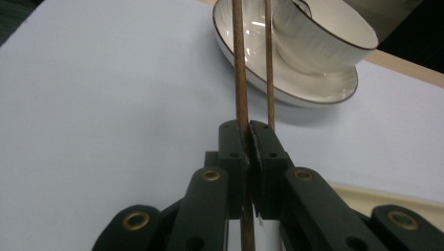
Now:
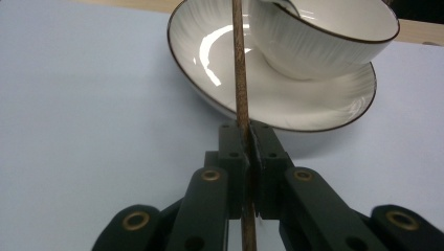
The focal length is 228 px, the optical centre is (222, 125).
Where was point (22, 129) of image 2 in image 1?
[99, 60]
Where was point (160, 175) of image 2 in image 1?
[197, 112]
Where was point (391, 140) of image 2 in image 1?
[362, 129]
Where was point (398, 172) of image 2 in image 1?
[364, 150]
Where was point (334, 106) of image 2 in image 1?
[325, 94]
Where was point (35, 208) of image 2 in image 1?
[110, 112]
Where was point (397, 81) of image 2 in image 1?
[373, 91]
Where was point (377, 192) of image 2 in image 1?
[347, 159]
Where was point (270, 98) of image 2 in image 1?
[279, 80]
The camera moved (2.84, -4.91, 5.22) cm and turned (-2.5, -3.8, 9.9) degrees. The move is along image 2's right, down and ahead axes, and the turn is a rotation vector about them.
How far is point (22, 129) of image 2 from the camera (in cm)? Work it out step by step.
In image 1: (99, 60)
Lens distortion: small
Without the rotation = (99, 60) rotated by (2.5, 3.8, -9.9) degrees = (107, 72)
Disparity in x = 107 - 22 = 85 px
Pixels from centre = 107 - 222 = -115 px
Depth = (focal length × move right - pixels from centre × move ahead) / disparity = (228 × 2.84 - (-115) × 5.22) / 85 = (647.52 - (-600.3)) / 85 = 1247.82 / 85 = 14.7 cm
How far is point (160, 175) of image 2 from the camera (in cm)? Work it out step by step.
In image 1: (197, 112)
Lens distortion: small
Without the rotation = (197, 112) rotated by (2.5, 3.8, -9.9) degrees = (209, 105)
Disparity in y = 105 - 175 = -70 px
Pixels from centre = 105 - 125 = -20 px
Depth = (focal length × move down - pixels from centre × move ahead) / disparity = (228 × (-4.91) - (-20) × 5.22) / (-70) = (-1119.48 - (-104.4)) / (-70) = -1015.08 / (-70) = 14.5 cm
